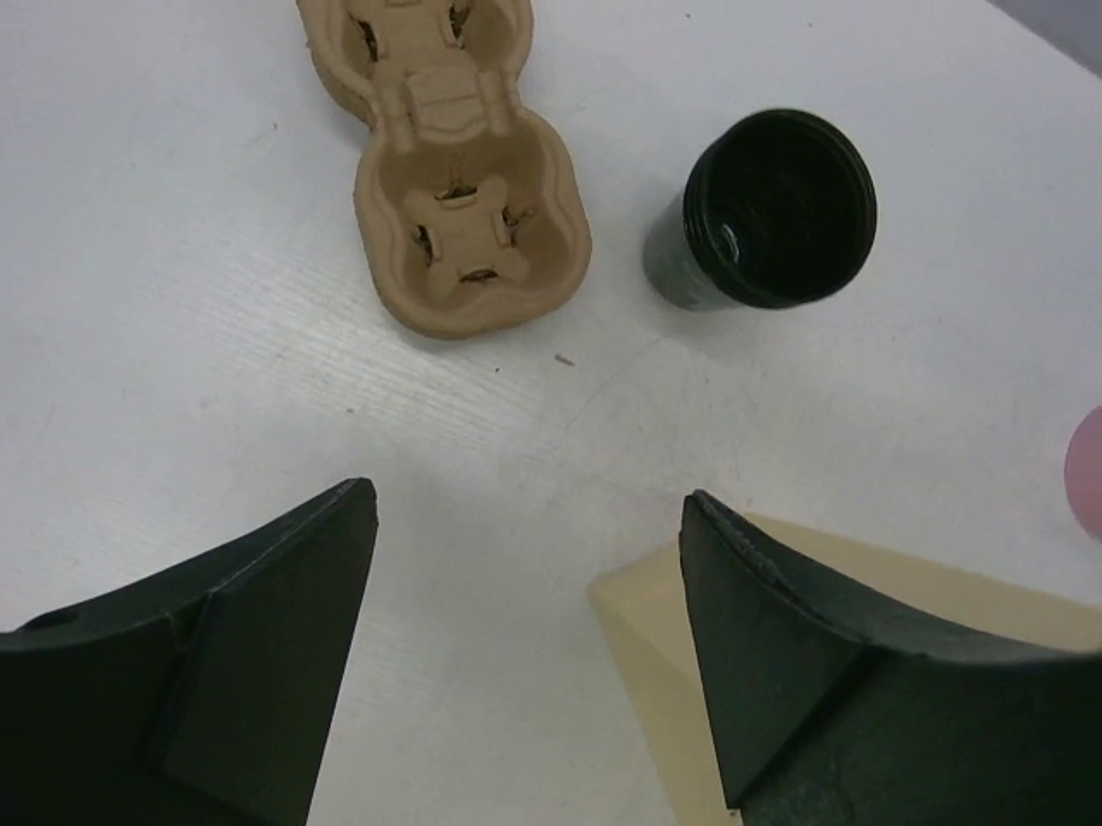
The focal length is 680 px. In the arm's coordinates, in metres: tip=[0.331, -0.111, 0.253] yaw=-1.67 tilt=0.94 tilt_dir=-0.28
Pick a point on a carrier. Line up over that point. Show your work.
Carrier: at (451, 164)
Spot straight below the gripper: (441, 464)
Error right in the picture ≈ -0.002 m
Error up in the picture ≈ 0.151 m
Picture right, in the arm's axes = (cos(yaw), sin(yaw)) = (cos(-1.67), sin(-1.67)) = (-0.099, -0.995)
Picture up, in the arm's axes = (-sin(yaw), cos(yaw)) = (0.995, -0.099)
Move = error right * picture right + error up * picture up = -0.002 * (-0.099, -0.995) + 0.151 * (0.995, -0.099) = (0.150, -0.013) m
Goal = tip + move = (0.331, -0.111) + (0.150, -0.013) = (0.481, -0.124) m
Distance to move = sqrt(0.150^2 + (-0.013)^2) = 0.151 m
Already lined up (within 0.02 m)? 0.151 >= 0.02, so no
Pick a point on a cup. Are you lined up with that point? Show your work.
Cup: at (767, 210)
Spot straight below the gripper: (441, 464)
Error right in the picture ≈ 0.165 m
Error up in the picture ≈ 0.139 m
Picture right, in the arm's axes = (cos(yaw), sin(yaw)) = (cos(-1.67), sin(-1.67)) = (-0.099, -0.995)
Picture up, in the arm's axes = (-sin(yaw), cos(yaw)) = (0.995, -0.099)
Move = error right * picture right + error up * picture up = 0.165 * (-0.099, -0.995) + 0.139 * (0.995, -0.099) = (0.122, -0.178) m
Goal = tip + move = (0.331, -0.111) + (0.122, -0.178) = (0.453, -0.289) m
Distance to move = sqrt(0.122^2 + (-0.178)^2) = 0.216 m
Lined up (within 0.02 m)? 0.216 >= 0.02, so no
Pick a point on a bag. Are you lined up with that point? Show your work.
Bag: at (641, 671)
Spot straight below the gripper: (441, 464)
Error right in the picture ≈ 0.121 m
Error up in the picture ≈ -0.125 m
Picture right, in the arm's axes = (cos(yaw), sin(yaw)) = (cos(-1.67), sin(-1.67)) = (-0.099, -0.995)
Picture up, in the arm's axes = (-sin(yaw), cos(yaw)) = (0.995, -0.099)
Move = error right * picture right + error up * picture up = 0.121 * (-0.099, -0.995) + (-0.125) * (0.995, -0.099) = (-0.136, -0.108) m
Goal = tip + move = (0.331, -0.111) + (-0.136, -0.108) = (0.195, -0.219) m
Distance to move = sqrt((-0.136)^2 + (-0.108)^2) = 0.174 m
Lined up (within 0.02 m)? 0.174 >= 0.02, so no
